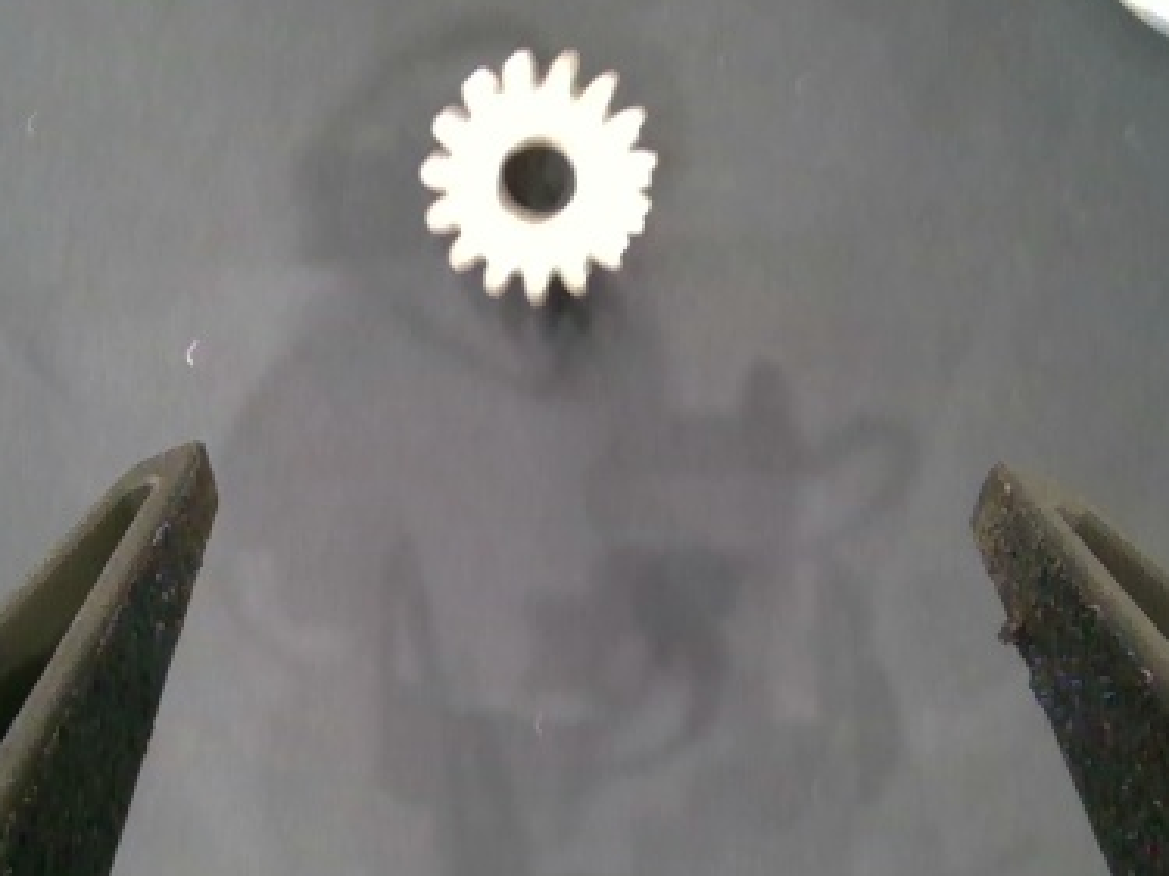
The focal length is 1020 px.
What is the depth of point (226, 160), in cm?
20.4
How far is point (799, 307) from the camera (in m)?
0.22
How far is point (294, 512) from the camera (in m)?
0.23
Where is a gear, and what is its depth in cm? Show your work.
Position in the image: (534, 176)
Edges: (422, 177), (649, 177)
Size in the image = 649 - 422 = 227 px
Actual size ≈ 4.2 cm
Depth = focal length * actual size / size in the image = 1020 * 4.2 / 227 = 18.9 cm
